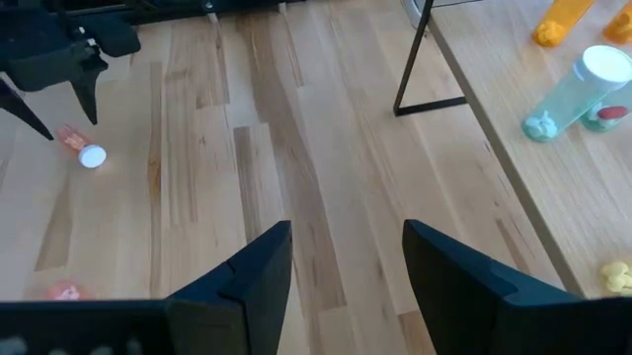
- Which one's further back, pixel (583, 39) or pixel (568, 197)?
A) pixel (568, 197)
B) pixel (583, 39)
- B
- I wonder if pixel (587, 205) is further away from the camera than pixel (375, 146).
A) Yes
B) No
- B
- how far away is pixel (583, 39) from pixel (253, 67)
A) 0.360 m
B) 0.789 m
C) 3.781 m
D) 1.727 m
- A
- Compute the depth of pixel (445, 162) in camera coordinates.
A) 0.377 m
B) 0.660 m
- A
